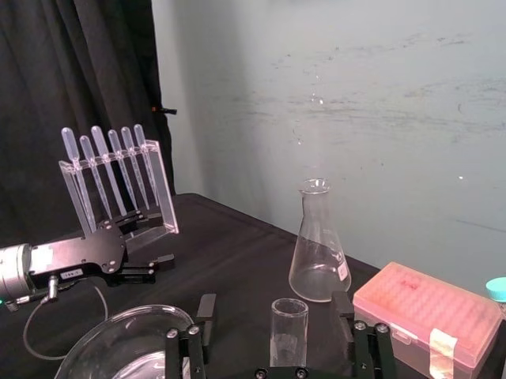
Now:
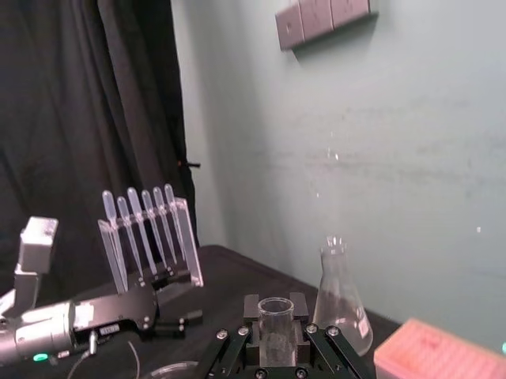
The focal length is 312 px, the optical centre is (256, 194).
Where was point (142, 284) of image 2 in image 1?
[108, 227]
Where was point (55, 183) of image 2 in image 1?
[15, 127]
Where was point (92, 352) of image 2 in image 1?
[51, 297]
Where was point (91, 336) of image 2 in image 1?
[50, 281]
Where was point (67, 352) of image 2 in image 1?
[27, 297]
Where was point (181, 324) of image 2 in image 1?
[151, 267]
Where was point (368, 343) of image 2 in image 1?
[347, 285]
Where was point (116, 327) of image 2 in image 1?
[79, 271]
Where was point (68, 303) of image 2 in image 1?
[22, 247]
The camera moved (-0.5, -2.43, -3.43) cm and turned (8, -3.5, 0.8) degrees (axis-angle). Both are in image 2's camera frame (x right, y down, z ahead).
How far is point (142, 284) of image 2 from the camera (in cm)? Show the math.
Match in image 1: (108, 227)
Lens distortion: small
Without the rotation = (108, 227) rotated by (-8, 3.5, -0.8) degrees = (128, 272)
Shift in x = 128 − 142 = -14 px
Pixels from centre = 128 − 256 = -128 px
Depth = (focal length × move right − pixels from centre × move ahead) / shift = (312 × (-0.5) − (-128) × (-3.43)) / (-14) = (-156 − 439.04) / (-14) = -595.04 / (-14) = 42.5 cm
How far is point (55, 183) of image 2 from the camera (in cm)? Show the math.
Match in image 1: (15, 127)
Lens distortion: small
Without the rotation = (15, 127) rotated by (-8, 3.5, -0.8) degrees = (48, 176)
Shift in x = 48 − 55 = -7 px, too small to triangulate
Estimated depth ≈ 107.9 cm
